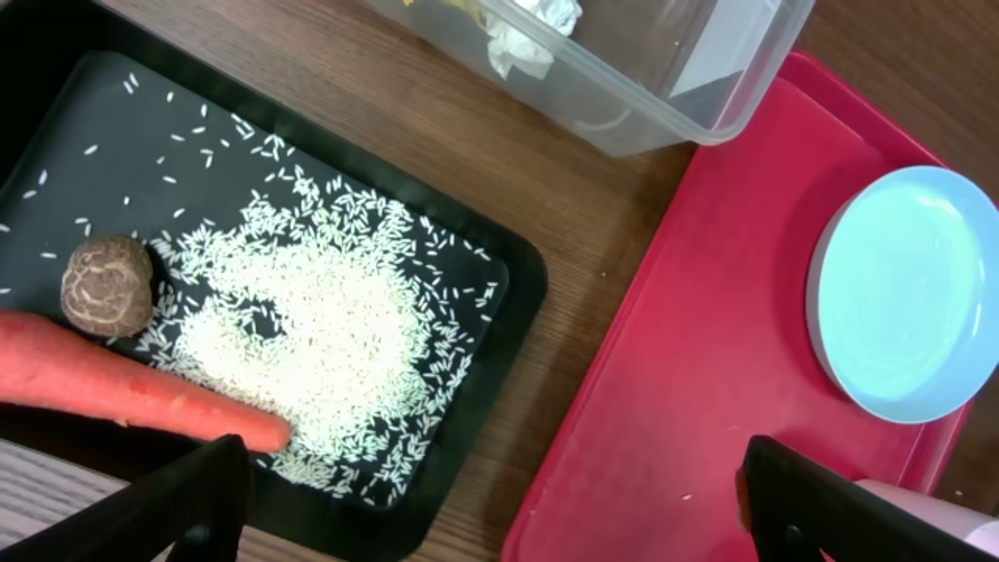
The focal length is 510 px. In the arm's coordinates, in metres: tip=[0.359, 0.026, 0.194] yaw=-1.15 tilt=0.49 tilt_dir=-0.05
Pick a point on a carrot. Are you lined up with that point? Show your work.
Carrot: at (64, 375)
Going straight down, the gripper lands at: (414, 333)
Error right in the picture ≈ -0.158 m
Error up in the picture ≈ -0.013 m
Picture right, in the arm's axes = (cos(yaw), sin(yaw)) = (cos(-1.15), sin(-1.15)) = (0.408, -0.913)
Picture up, in the arm's axes = (-sin(yaw), cos(yaw)) = (0.913, 0.408)
Move = error right × picture right + error up × picture up = -0.158 × (0.408, -0.913) + (-0.013) × (0.913, 0.408) = (-0.076, 0.139) m
Goal = tip + move = (0.359, 0.026) + (-0.076, 0.139) = (0.283, 0.165) m
Distance to move = √((-0.076)² + 0.139²) = 0.158 m
Lined up (within 0.02 m)? 0.158 ≥ 0.02, so no
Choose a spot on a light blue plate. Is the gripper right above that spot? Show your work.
Light blue plate: at (903, 275)
Going straight down, the gripper lands at: (414, 333)
Error right in the picture ≈ 0.364 m
Error up in the picture ≈ 0.037 m
Picture right, in the arm's axes = (cos(yaw), sin(yaw)) = (cos(-1.15), sin(-1.15)) = (0.408, -0.913)
Picture up, in the arm's axes = (-sin(yaw), cos(yaw)) = (0.913, 0.408)
Move = error right × picture right + error up × picture up = 0.364 × (0.408, -0.913) + 0.037 × (0.913, 0.408) = (0.182, -0.317) m
Goal = tip + move = (0.359, 0.026) + (0.182, -0.317) = (0.541, -0.291) m
Distance to move = √(0.182² + (-0.317)²) = 0.366 m
Lined up (within 0.02 m)? 0.366 ≥ 0.02, so no
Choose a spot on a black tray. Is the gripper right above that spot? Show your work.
Black tray: at (53, 30)
Going straight down, the gripper lands at: (414, 333)
Error right in the picture ≈ -0.166 m
Error up in the picture ≈ 0.145 m
Picture right, in the arm's axes = (cos(yaw), sin(yaw)) = (cos(-1.15), sin(-1.15)) = (0.408, -0.913)
Picture up, in the arm's axes = (-sin(yaw), cos(yaw)) = (0.913, 0.408)
Move = error right × picture right + error up × picture up = -0.166 × (0.408, -0.913) + 0.145 × (0.913, 0.408) = (0.065, 0.211) m
Goal = tip + move = (0.359, 0.026) + (0.065, 0.211) = (0.424, 0.237) m
Distance to move = √(0.065² + 0.211²) = 0.221 m
Lined up (within 0.02 m)? 0.221 ≥ 0.02, so no
